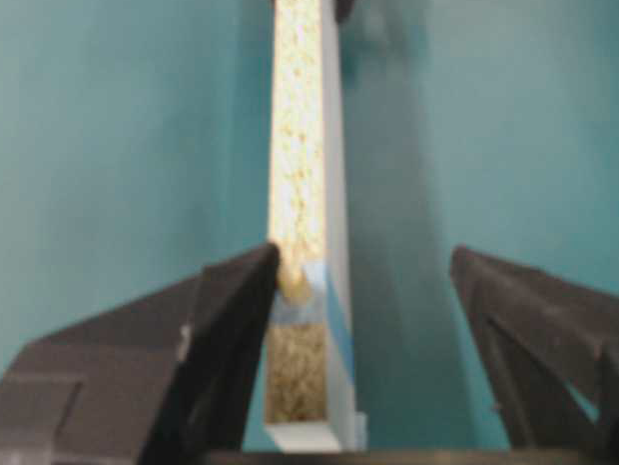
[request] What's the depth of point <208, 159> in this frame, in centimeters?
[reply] roughly 21 cm
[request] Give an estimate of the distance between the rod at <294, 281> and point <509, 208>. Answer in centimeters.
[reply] roughly 8 cm
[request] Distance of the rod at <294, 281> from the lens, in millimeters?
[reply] roughly 150 mm
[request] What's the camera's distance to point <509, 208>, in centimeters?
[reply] roughly 20 cm
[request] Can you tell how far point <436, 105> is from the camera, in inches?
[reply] roughly 9 in
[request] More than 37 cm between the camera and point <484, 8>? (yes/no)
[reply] no
